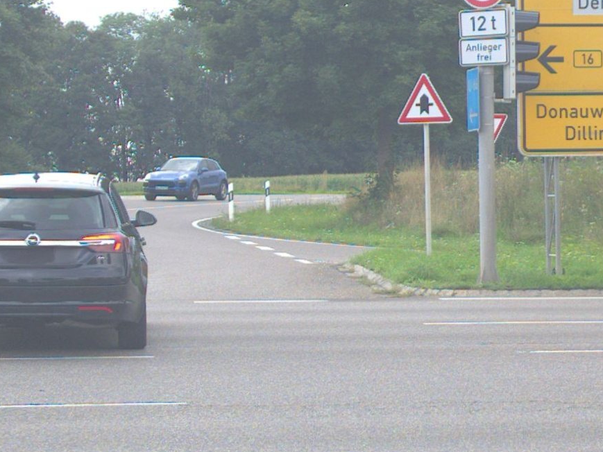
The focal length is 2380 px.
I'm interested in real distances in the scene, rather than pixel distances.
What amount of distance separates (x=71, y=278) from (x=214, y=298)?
767 centimetres

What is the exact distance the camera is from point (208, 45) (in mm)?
62512

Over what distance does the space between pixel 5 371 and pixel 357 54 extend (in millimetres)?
40831

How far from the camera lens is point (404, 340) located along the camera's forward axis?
796 inches

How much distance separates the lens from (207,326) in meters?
21.8

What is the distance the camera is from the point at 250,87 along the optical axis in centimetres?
6090

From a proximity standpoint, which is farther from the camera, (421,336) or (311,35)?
(311,35)

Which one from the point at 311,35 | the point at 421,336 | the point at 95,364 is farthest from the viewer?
the point at 311,35

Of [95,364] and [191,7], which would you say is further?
[191,7]

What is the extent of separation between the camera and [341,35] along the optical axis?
58.4m

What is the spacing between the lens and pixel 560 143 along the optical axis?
97.1ft

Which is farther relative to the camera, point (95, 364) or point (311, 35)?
point (311, 35)

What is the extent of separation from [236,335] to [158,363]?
2.82 meters

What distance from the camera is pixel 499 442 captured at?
43.4 feet

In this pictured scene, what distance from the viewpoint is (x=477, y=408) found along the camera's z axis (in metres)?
15.2

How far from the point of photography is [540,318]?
23.0 m

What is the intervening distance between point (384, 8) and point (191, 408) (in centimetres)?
4343

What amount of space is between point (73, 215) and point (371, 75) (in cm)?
4036

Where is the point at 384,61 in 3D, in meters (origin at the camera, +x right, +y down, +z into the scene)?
(2.06, -4.09, 59.48)

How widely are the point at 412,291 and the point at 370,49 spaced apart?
3131cm

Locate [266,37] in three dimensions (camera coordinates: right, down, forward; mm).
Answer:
(-874, -4678, 59623)

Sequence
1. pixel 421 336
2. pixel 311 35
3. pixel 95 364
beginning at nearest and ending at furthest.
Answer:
pixel 95 364 < pixel 421 336 < pixel 311 35

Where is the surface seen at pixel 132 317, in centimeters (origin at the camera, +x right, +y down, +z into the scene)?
(-133, 72, 1887)
